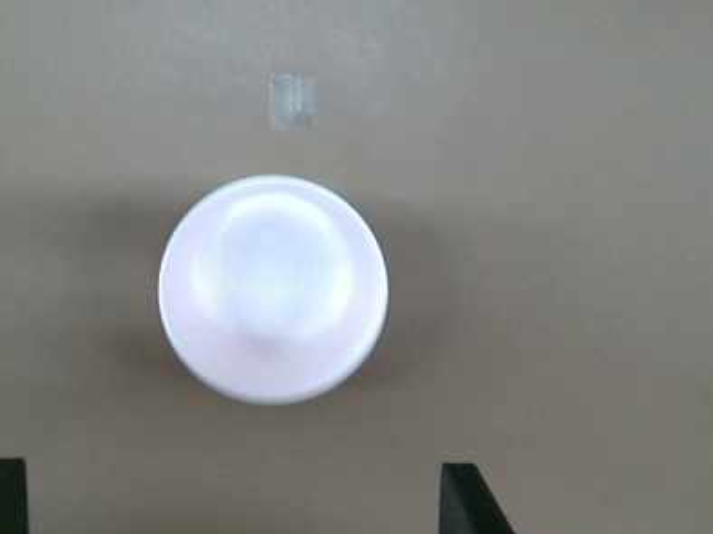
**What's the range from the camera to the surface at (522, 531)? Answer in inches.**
18.1

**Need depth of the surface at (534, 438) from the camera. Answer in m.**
0.448

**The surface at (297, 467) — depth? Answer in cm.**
43.2

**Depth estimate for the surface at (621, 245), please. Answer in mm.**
428

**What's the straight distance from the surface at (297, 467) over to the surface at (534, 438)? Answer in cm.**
14.5

